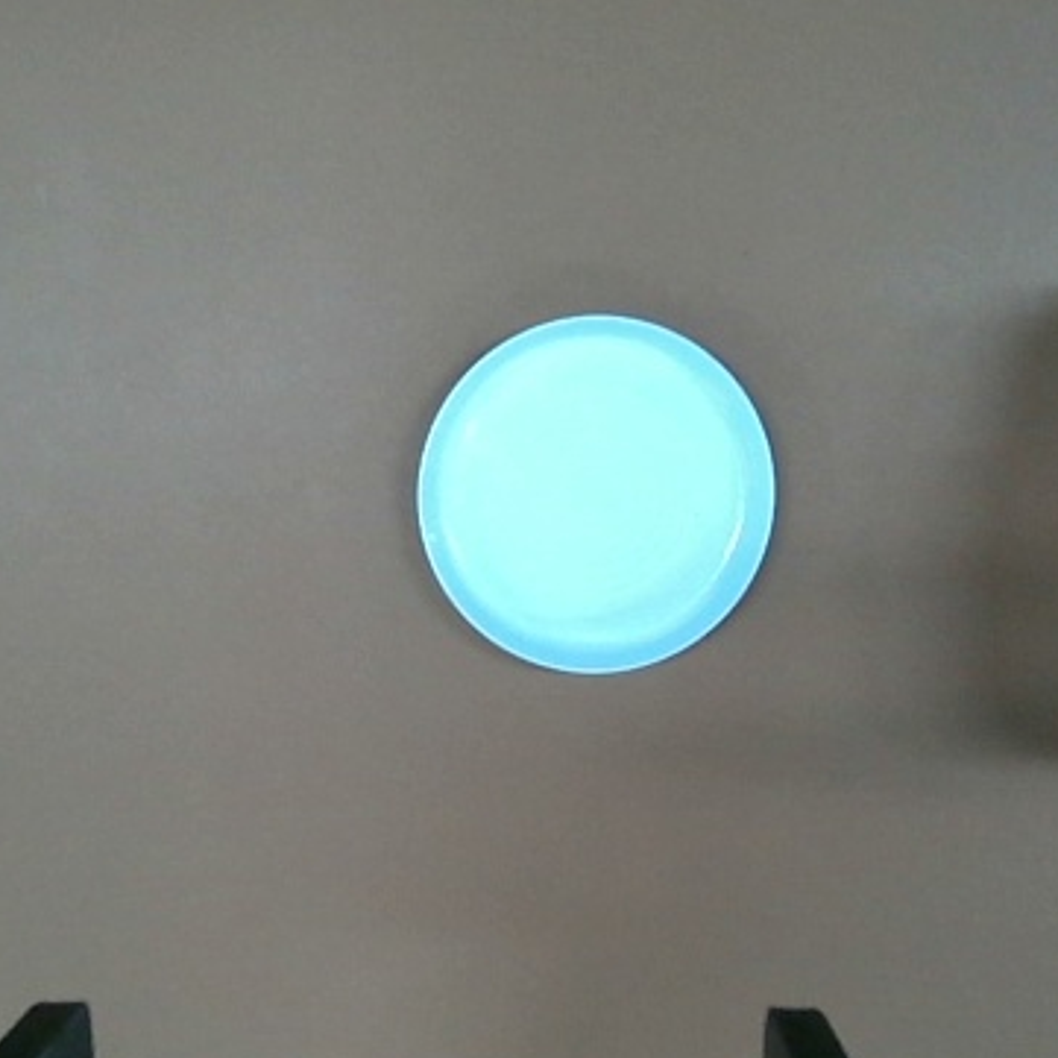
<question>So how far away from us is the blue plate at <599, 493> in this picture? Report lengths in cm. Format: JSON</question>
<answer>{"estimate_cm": 60.2}</answer>
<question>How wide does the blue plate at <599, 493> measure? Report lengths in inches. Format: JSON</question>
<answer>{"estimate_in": 7.3}</answer>
